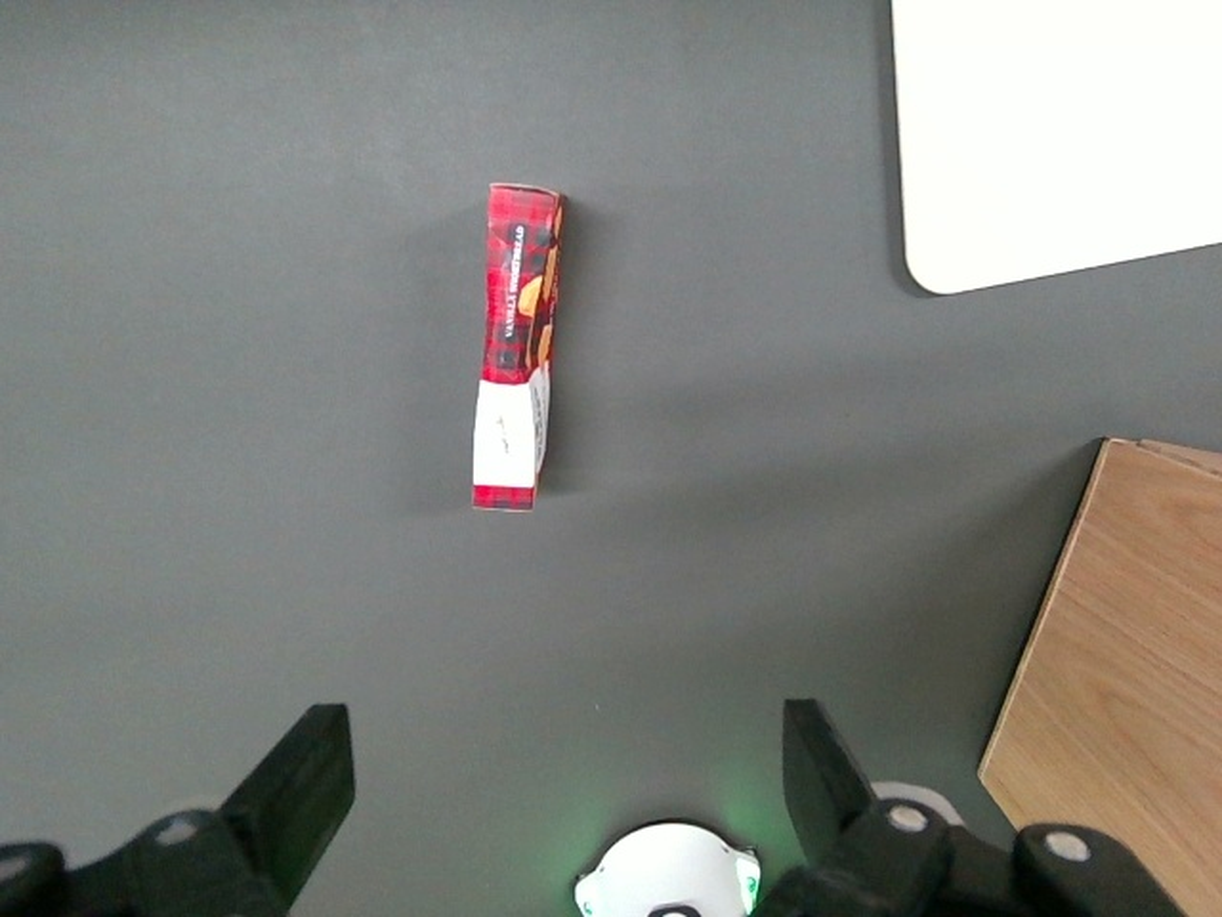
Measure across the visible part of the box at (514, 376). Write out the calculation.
Actual span ≈ 20.6 cm
Opposite edges: (506, 508), (527, 186)
Span in pixels = sqrt((527 - 506)^2 + (508 - 186)^2) = 323 px
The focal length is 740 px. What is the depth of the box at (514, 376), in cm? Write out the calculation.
Distance = focal length * actual span / span in pixels = 740 * 20.6 / 323 = 47.2 cm
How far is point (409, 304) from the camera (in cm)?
56.1
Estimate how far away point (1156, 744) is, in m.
0.520
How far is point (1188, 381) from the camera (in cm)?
61.0
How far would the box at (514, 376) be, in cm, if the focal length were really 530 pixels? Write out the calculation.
Distance = focal length * actual span / span in pixels = 530 * 20.6 / 323 = 33.8 cm
